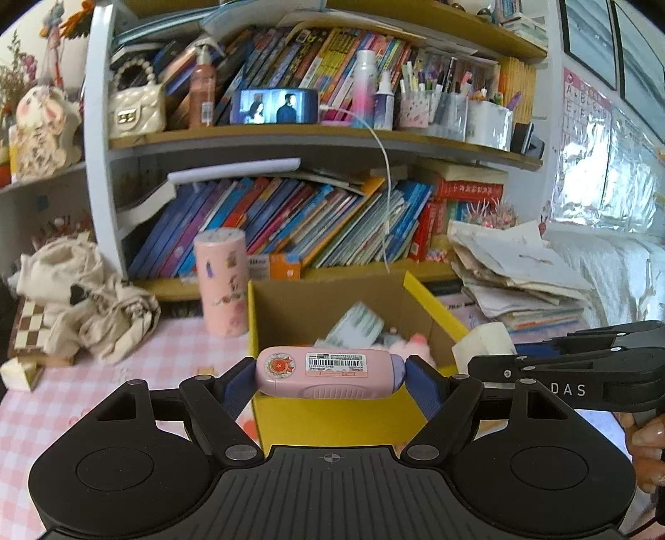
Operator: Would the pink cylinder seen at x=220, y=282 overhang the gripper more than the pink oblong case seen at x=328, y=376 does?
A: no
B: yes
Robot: B
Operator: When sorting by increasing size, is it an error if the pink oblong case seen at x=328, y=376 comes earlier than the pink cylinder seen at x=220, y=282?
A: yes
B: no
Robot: B
